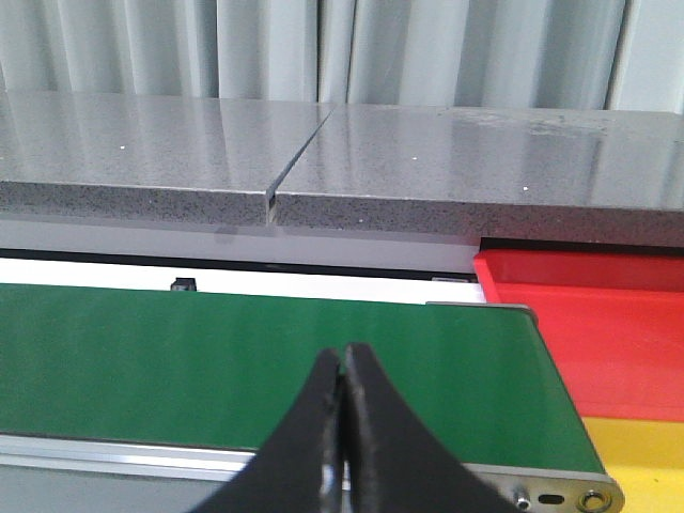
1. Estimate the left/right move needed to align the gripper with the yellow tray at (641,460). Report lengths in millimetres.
right by 188 mm
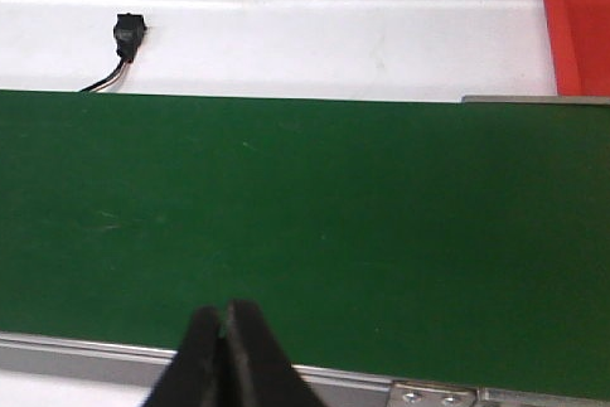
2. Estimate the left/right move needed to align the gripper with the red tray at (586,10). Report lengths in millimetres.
right by 251 mm
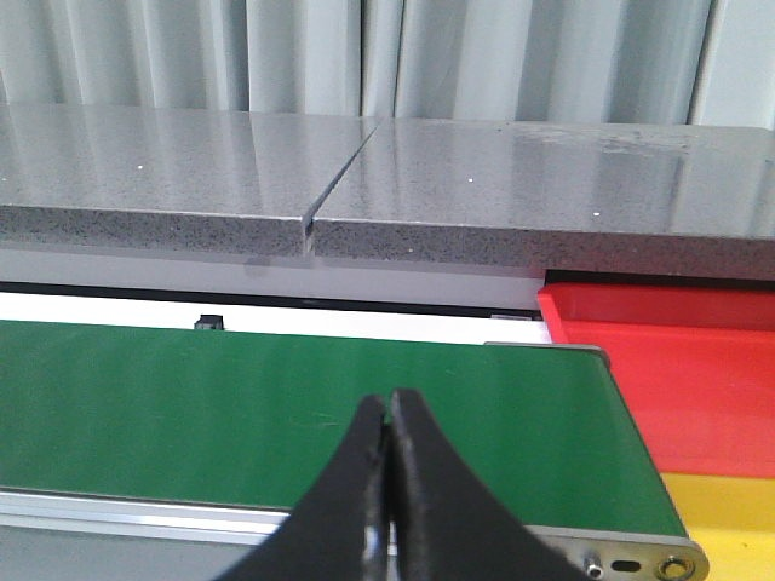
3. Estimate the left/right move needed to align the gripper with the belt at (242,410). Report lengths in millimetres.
left by 80 mm
